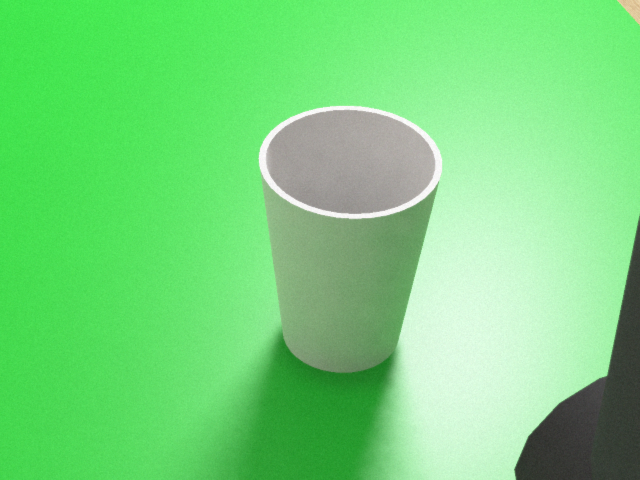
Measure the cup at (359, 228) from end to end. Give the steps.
Real size ≈ 12.4 cm
Edges: (342, 106), (378, 363)
Size in the image = √((378 - 342)² + (363 - 106)²) = 260 px
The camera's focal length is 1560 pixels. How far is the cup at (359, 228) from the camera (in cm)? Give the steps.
Depth = focal length · real size / size in the image = 1560 · 12.4 / 260 = 74.4 cm
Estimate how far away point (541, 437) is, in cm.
53.4
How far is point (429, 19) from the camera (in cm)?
98.1
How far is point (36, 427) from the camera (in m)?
0.710
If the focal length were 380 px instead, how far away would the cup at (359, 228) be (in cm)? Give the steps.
Depth = focal length · real size / size in the image = 380 · 12.4 / 260 = 18.1 cm
